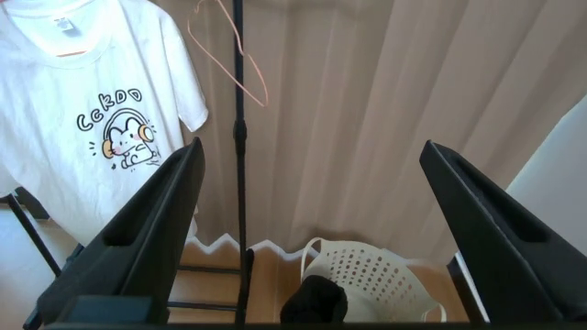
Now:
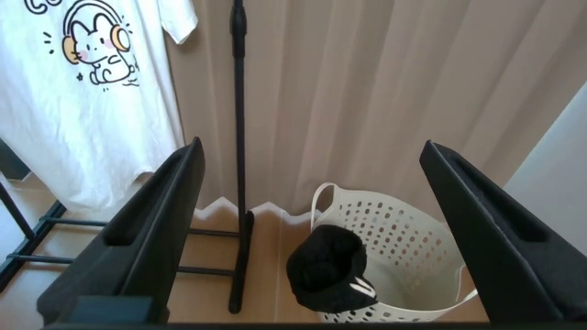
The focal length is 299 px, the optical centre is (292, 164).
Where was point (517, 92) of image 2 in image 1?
[478, 160]
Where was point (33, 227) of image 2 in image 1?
[61, 267]
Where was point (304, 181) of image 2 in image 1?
[297, 224]
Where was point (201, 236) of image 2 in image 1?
[206, 273]
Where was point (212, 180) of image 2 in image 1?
[217, 221]
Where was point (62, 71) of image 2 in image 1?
[101, 166]
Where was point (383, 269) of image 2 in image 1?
[366, 303]
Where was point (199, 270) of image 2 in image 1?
[206, 305]
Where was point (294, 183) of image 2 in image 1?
[289, 227]
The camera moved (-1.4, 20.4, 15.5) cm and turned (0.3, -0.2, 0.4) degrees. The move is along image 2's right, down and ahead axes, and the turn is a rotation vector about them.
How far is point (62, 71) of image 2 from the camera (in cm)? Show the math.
In image 1: (101, 166)
Lens distortion: small
With the camera's turn undone = (101, 166) rotated by (-0.3, 0.2, -0.4) degrees = (102, 169)
Shift in y = 169 - 71 = 98 px
Pixels from centre = 169 - 164 = 5 px
Depth = (focal length * move down - pixels from centre * move ahead) / shift = (299 * 20.4 - 5 * 15.5) / 98 = (6099.6 - 77.5) / 98 = 6022.1 / 98 = 61.5 cm
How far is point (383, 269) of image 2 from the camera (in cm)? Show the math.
In image 1: (366, 303)
Lens distortion: small
With the camera's turn undone = (366, 303) rotated by (-0.3, 0.2, -0.4) degrees = (368, 305)
Shift in y = 305 - 269 = 36 px
Pixels from centre = 305 - 164 = 141 px
Depth = (focal length * move down - pixels from centre * move ahead) / shift = (299 * 20.4 - 141 * 15.5) / 36 = (6099.6 - 2185.5) / 36 = 3914.1 / 36 = 108.7 cm
